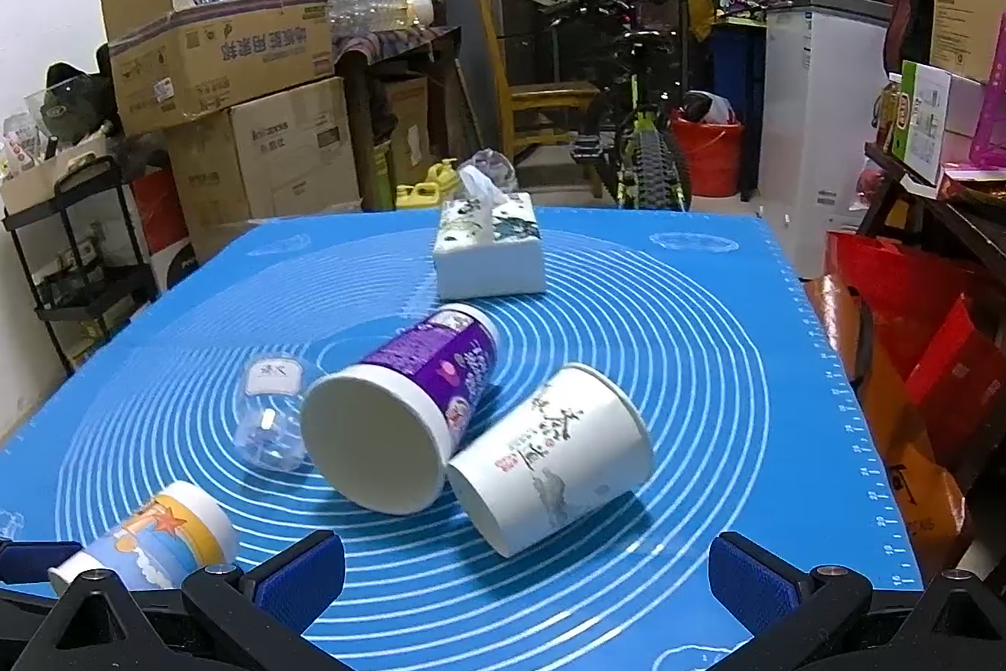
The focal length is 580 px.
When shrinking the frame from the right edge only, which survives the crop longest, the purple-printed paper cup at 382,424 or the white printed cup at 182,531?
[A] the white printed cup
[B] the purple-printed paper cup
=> A
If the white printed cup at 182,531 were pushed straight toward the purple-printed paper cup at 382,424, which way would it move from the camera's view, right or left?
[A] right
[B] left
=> A
